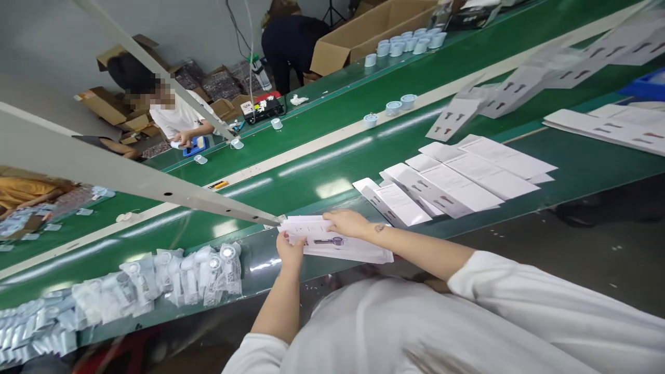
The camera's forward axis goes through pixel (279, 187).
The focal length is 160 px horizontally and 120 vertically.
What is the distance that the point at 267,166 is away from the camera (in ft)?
2.71

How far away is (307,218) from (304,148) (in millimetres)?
448

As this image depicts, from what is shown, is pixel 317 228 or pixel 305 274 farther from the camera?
pixel 305 274

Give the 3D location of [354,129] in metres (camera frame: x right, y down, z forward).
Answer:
(0.347, -0.356, 0.753)

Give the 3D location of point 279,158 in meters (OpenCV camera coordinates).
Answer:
(0.001, -0.196, 0.808)

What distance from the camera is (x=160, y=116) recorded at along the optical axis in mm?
1076

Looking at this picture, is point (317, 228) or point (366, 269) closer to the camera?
point (317, 228)

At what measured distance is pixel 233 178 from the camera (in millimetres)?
853

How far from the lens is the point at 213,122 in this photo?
89.3 cm

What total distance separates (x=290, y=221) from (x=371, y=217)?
28.1 cm

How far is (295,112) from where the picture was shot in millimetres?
922

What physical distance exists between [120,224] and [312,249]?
113.2 cm

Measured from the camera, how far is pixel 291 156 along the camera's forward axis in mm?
795

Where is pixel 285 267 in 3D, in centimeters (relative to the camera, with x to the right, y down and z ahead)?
(1.7, 26.1, 40.9)

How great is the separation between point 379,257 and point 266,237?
1.275 ft

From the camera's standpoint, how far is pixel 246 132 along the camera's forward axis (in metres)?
1.01

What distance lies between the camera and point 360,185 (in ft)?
2.04

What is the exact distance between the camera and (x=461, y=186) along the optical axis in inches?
15.84

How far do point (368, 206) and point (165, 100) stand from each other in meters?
1.28

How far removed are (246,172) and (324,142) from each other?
0.43m
